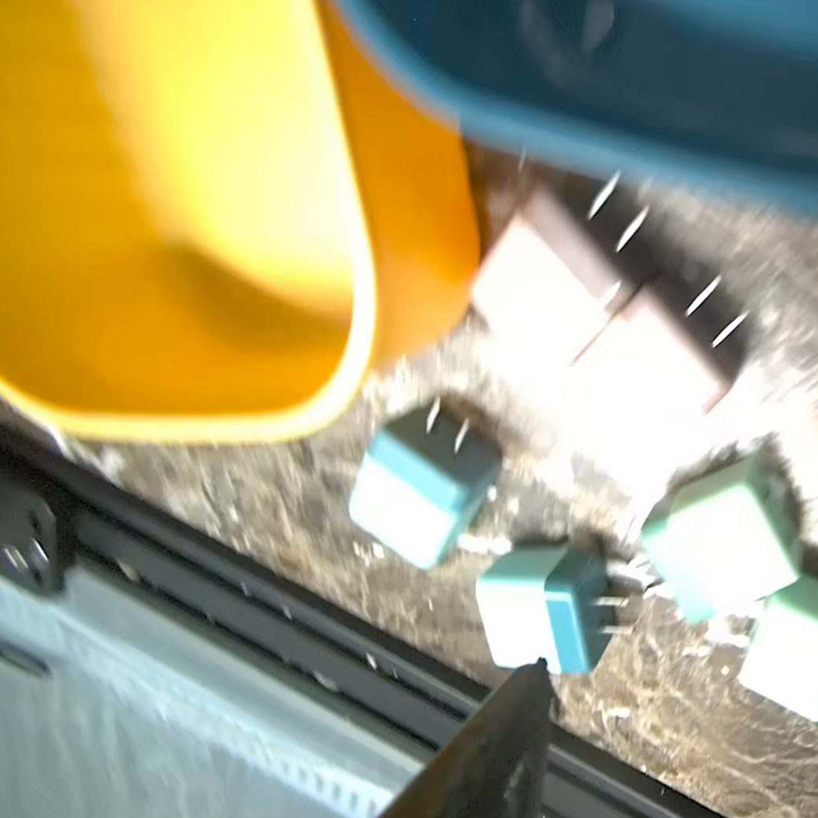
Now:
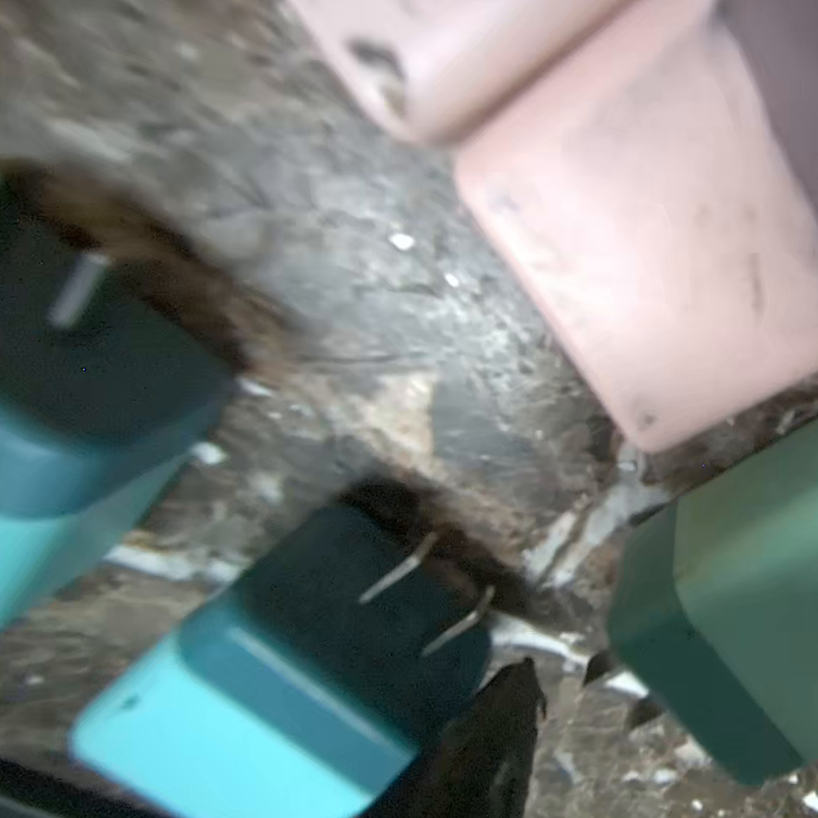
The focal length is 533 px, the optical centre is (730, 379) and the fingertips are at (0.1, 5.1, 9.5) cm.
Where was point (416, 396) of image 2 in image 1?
[564, 460]
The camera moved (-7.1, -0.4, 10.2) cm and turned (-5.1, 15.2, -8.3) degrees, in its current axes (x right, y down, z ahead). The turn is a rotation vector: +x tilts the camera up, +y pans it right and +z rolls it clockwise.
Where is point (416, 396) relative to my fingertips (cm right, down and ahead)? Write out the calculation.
In image 1: (564, 460)
Lens distortion: small, but non-square pixels can throw off triangulation
Depth by eye ~ 8.9 cm
Right of the camera = (x - centre x) * depth / focal length = (416 - 730) * 8.9 / 533 = -5.2 cm
Down from the camera = (y - centre y) * depth / focal length = (396 - 379) * 8.9 / 533 = 0.3 cm
Offset = (right, down, depth) - fingertips = (-5.2, 0.3, 8.9) - (0.1, 5.1, 9.5) = (-5.3, -4.8, -0.6) cm
Would the fingertips close on that exact spot? no
